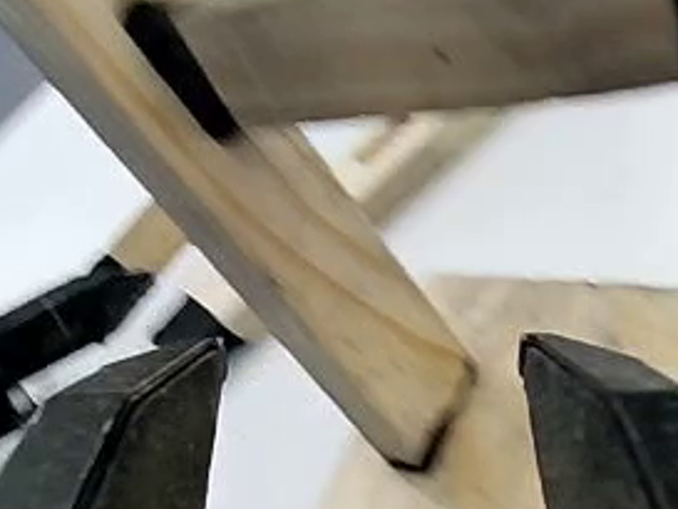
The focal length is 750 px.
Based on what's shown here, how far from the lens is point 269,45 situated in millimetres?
136

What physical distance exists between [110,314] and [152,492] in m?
0.267

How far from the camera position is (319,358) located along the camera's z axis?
17.8 cm

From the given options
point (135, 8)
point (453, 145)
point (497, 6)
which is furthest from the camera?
point (453, 145)

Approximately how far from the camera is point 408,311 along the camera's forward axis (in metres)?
0.195

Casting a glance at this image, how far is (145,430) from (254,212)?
3.74 inches

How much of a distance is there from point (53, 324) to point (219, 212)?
19.0cm

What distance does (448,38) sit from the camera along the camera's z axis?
115mm

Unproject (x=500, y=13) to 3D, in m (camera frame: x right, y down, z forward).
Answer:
(0.023, -0.034, 0.108)

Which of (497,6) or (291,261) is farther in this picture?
(291,261)

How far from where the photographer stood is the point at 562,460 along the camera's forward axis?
8.3 centimetres

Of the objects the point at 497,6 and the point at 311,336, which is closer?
the point at 497,6

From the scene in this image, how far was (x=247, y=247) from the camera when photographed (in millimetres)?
162

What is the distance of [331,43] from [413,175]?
0.194 meters

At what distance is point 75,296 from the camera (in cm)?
32.2

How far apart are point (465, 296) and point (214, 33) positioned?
116 millimetres

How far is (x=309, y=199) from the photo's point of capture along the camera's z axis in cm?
17.5

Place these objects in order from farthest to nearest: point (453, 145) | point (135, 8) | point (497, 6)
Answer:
point (453, 145) > point (135, 8) > point (497, 6)

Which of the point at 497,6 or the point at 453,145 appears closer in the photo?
the point at 497,6

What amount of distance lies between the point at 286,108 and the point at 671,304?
0.114 meters

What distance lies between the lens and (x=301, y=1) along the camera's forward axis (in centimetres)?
12.6

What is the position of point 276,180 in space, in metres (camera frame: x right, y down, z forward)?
(-0.014, -0.016, 0.169)

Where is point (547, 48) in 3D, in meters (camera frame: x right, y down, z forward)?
(0.029, -0.029, 0.107)
